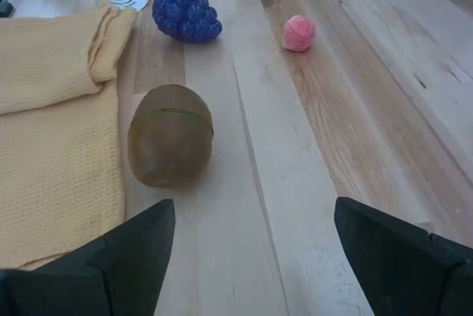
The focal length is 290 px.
(1) From the wrist camera, does the small pink fruit show up left or right of the gripper?
Solution: Right.
(2) so is the brown kiwi left of the tool tip or what
Answer yes or no.
Solution: Yes.
(3) If I want the jaws centered on the brown kiwi vertically in the wrist view, how far up or down do I go? In inches, please.
Solution: Up by 0.6 inches.
